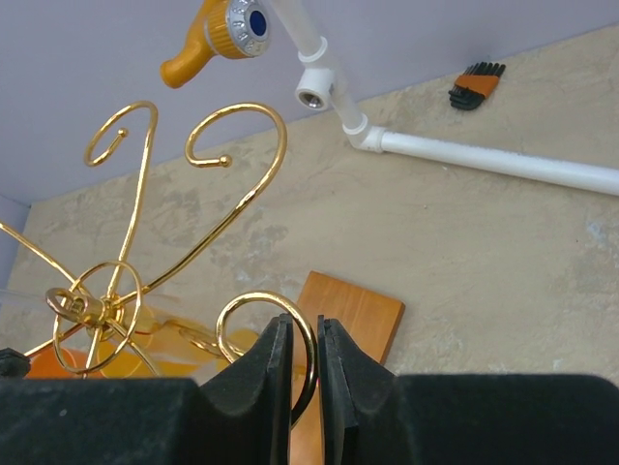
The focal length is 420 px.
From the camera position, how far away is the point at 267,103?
24.42 inches

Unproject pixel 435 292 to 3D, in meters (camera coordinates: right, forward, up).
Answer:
(0.139, 0.461, -0.066)

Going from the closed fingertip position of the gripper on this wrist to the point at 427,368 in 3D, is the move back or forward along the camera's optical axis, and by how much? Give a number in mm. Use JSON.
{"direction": "forward", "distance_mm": 286}

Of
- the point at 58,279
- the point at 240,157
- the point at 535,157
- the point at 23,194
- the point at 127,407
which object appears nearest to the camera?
the point at 127,407

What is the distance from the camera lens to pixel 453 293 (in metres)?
0.452

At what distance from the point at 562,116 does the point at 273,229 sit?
14.99 inches

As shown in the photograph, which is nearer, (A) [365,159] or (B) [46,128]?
(A) [365,159]

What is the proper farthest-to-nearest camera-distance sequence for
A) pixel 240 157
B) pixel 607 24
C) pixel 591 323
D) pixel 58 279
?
pixel 58 279 → pixel 240 157 → pixel 607 24 → pixel 591 323

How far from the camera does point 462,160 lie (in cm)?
48.8

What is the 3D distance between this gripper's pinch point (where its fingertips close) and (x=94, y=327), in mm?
127

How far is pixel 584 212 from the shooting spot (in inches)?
16.90

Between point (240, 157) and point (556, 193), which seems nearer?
point (556, 193)

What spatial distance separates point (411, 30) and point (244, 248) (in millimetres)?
355

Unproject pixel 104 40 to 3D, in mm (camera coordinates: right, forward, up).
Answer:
(-257, 528, 241)

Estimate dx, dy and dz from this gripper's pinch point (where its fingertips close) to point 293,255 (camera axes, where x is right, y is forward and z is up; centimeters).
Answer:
(-2.0, 40.8, -0.2)

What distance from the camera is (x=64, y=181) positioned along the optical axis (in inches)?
31.77

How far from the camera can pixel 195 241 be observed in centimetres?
63.8

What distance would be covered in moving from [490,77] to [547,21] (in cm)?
8.4

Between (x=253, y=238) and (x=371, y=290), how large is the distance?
0.192 m

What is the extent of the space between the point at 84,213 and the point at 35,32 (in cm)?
34.8

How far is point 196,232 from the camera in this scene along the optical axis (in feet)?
2.112

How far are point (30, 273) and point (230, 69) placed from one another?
55.3 cm

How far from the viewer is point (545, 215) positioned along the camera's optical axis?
444 millimetres

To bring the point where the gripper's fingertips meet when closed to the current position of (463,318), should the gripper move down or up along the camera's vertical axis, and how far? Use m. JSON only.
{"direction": "down", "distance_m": 0.062}

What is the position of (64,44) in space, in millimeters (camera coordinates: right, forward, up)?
(-312, 535, 240)

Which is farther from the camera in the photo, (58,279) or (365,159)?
(58,279)

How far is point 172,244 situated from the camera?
65.5 cm
